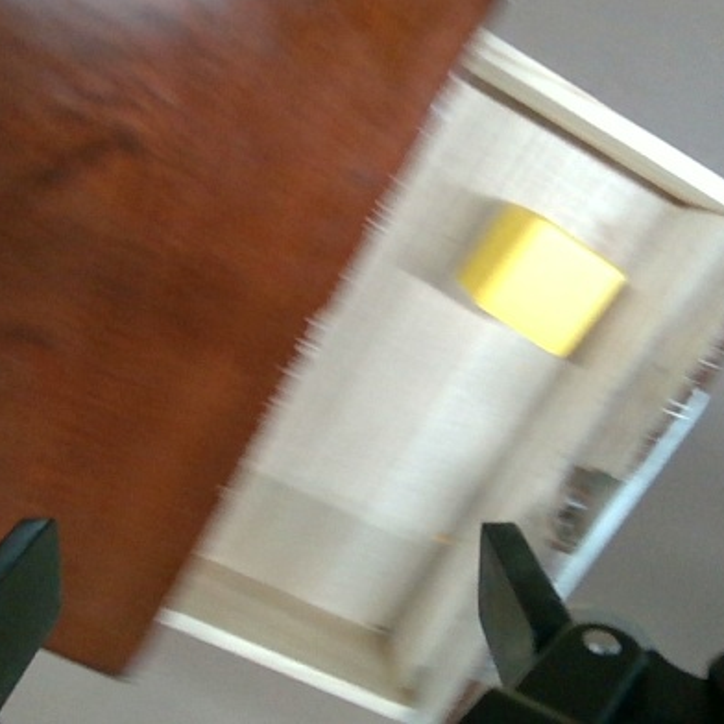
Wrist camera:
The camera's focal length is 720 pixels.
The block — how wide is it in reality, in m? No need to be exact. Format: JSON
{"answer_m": 0.05}
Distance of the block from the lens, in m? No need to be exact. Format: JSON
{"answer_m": 0.32}
